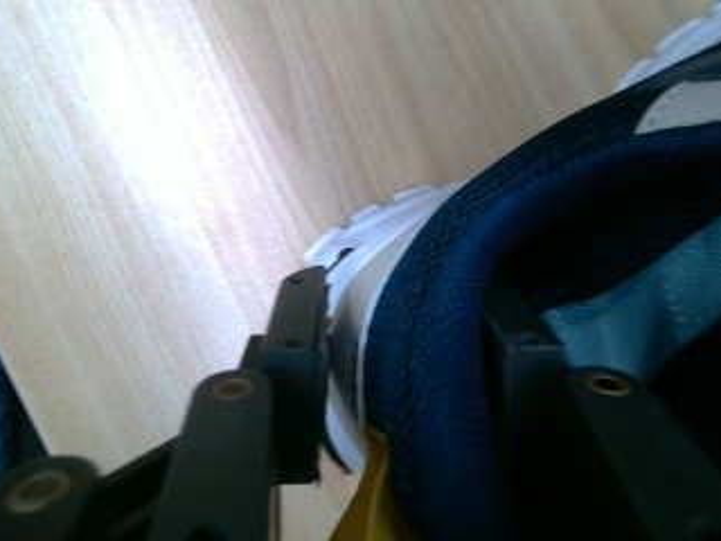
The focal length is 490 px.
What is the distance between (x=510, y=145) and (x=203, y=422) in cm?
12.7

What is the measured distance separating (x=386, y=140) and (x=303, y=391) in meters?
0.10

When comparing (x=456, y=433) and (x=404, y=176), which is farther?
(x=404, y=176)

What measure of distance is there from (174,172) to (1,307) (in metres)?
0.07

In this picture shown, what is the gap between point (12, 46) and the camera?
0.15 meters

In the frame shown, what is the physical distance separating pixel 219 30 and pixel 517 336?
0.439ft

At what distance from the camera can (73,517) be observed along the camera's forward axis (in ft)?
0.16

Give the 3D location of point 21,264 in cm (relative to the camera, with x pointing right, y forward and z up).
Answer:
(-11.3, 15.8, 0.2)

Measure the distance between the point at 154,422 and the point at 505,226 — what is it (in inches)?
5.48

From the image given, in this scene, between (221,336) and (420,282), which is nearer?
(420,282)

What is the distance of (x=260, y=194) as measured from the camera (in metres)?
0.15

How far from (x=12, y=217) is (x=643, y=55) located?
0.21m

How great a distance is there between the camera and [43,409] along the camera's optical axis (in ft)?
0.53

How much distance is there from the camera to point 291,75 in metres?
0.15

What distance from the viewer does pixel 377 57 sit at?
15.1 centimetres

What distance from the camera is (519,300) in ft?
0.27

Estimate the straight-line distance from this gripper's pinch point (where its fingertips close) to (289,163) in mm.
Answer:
66

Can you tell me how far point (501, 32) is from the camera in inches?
5.91

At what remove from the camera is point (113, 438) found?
162mm

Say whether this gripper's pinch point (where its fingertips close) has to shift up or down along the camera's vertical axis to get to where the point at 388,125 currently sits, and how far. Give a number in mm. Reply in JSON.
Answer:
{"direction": "up", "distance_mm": 54}

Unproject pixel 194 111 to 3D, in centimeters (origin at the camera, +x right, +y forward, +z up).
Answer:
(-5.3, 15.3, 5.0)

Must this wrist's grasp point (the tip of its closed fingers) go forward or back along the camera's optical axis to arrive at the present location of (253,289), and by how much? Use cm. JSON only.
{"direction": "forward", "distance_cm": 4.5}

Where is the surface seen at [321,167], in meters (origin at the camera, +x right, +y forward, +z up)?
(-0.013, 0.154, 0.032)

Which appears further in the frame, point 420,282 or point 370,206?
point 370,206

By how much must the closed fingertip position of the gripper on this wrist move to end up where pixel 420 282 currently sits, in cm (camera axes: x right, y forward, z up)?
(0.3, -3.7, 0.7)
